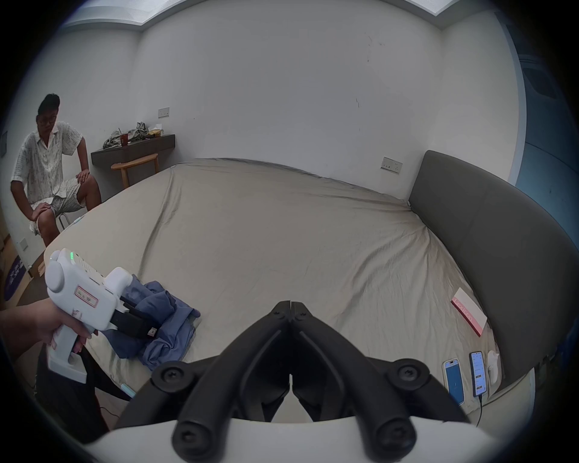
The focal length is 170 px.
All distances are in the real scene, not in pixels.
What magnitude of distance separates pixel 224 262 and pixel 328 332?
17.07 inches

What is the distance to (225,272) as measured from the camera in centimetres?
42.9

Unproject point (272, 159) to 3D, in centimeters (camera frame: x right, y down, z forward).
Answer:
(-14.1, -59.8, 133.9)

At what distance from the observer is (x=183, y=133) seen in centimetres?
128.4

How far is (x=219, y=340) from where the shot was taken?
28.0 centimetres

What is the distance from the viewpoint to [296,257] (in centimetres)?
52.0

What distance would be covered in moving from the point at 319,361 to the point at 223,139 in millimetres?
1616

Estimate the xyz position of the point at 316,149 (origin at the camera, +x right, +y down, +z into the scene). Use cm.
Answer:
(21.1, -64.2, 123.5)

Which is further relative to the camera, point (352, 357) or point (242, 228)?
point (242, 228)

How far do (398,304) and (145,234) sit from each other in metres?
0.858

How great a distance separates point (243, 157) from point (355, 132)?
946 millimetres

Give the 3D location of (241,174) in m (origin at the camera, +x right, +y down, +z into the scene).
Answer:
(-0.318, -0.386, 1.081)

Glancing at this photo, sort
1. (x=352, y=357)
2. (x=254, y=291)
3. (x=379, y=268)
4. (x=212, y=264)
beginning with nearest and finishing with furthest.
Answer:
(x=352, y=357) < (x=254, y=291) < (x=212, y=264) < (x=379, y=268)

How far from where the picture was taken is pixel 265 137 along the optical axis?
1240mm

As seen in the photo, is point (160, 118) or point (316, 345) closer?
point (316, 345)

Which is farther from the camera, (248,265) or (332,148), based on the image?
(332,148)

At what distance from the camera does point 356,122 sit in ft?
3.470

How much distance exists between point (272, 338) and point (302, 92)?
143.6cm

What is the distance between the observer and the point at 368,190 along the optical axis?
49.49 inches

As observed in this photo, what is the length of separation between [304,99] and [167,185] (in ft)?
3.665

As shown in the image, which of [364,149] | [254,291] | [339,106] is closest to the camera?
[254,291]

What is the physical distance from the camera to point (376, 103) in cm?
93.8

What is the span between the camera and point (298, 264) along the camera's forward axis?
0.495 m
